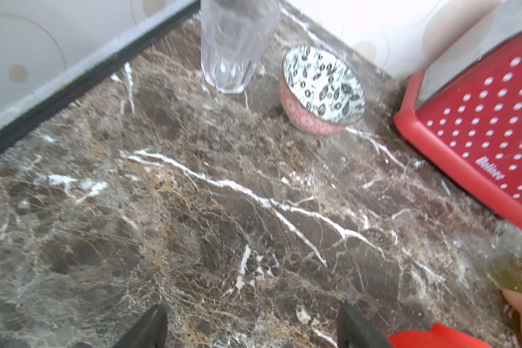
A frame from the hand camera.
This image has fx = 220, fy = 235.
Input: Is the bowl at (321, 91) located at the right of the gripper, in this picture?
Output: yes
Input: How far forward of the tool tip is the bowl, along the tool axis? Answer in a sentence.
Output: Along the tool axis, the bowl sits beyond the tool tip by 28.1 centimetres.
